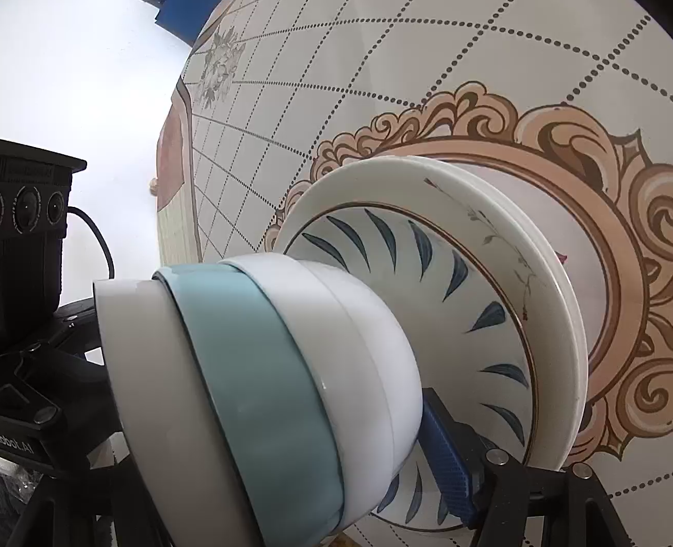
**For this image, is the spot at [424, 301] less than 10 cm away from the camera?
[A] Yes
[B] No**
[B]

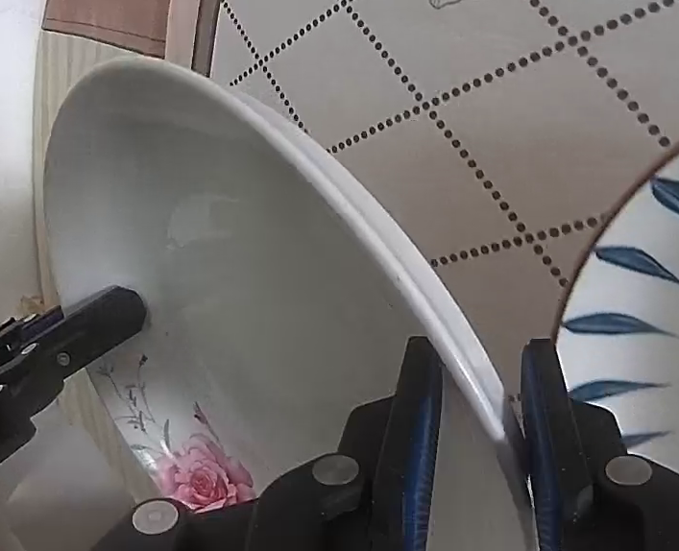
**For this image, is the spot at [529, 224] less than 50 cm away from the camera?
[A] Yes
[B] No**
[A]

